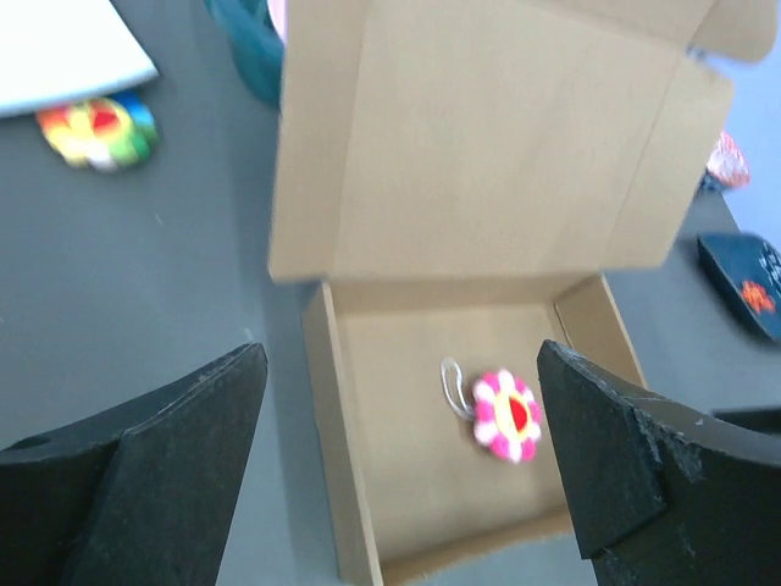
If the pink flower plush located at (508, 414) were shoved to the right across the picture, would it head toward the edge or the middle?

the edge

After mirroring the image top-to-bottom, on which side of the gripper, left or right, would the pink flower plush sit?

right

